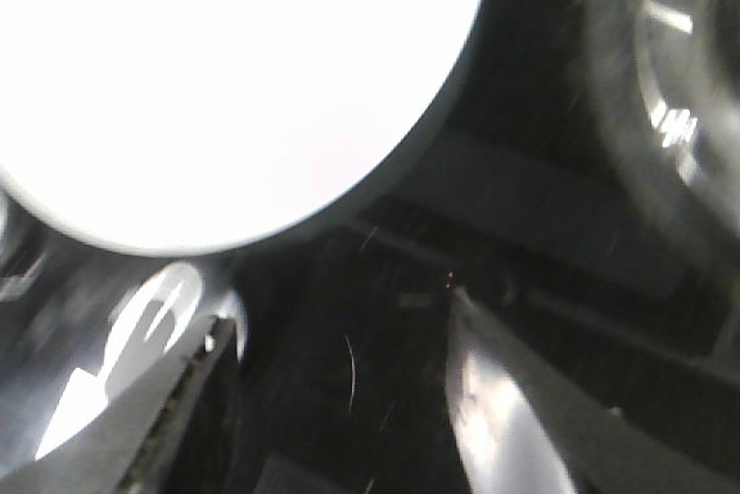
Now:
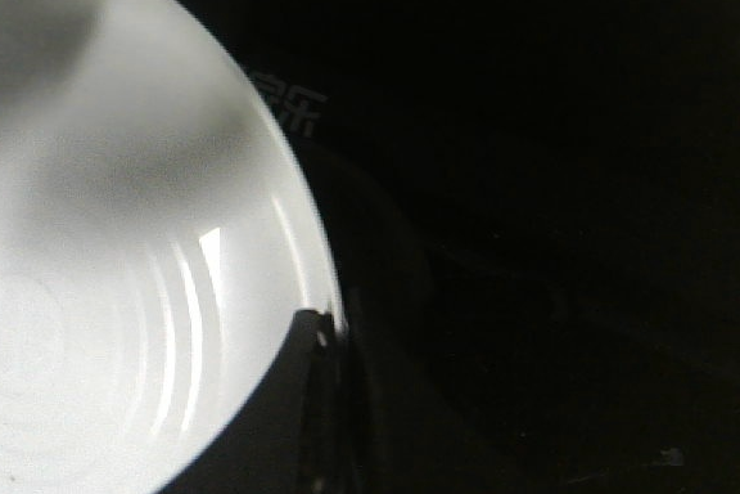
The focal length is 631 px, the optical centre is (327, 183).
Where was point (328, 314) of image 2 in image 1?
on the gripper
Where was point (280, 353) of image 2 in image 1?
on the gripper
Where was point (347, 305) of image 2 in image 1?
on the gripper
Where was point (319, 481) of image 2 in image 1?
on the gripper
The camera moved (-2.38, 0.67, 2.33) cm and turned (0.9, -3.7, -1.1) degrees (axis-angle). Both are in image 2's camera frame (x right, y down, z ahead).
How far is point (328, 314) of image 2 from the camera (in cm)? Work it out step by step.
Match in image 1: it moves with the camera, so can't triangulate
Depth ≈ 10.9 cm
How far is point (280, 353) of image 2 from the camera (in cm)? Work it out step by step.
Match in image 1: it moves with the camera, so can't triangulate
Depth ≈ 9.5 cm
